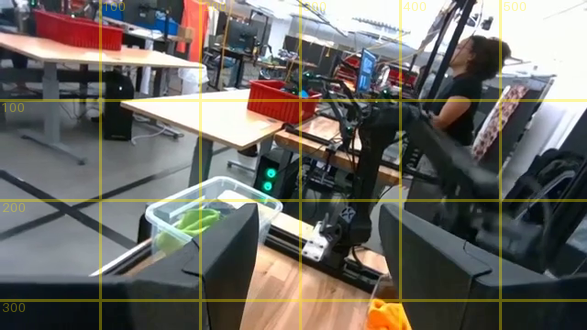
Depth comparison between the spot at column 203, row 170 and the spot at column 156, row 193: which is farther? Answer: The spot at column 156, row 193
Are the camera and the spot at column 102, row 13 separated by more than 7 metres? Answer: No
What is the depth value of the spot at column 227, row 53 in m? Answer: 5.2 metres
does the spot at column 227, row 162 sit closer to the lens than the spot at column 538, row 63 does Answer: Yes
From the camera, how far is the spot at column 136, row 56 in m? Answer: 3.1 metres
